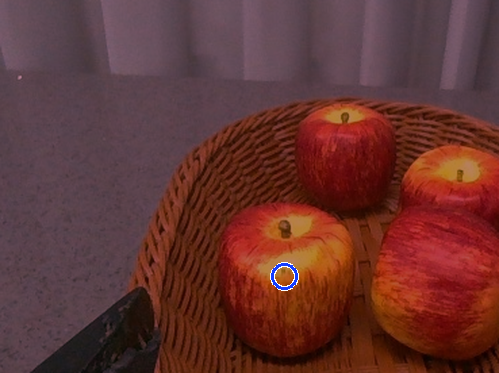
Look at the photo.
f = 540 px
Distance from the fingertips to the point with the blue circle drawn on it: 13.8 centimetres.
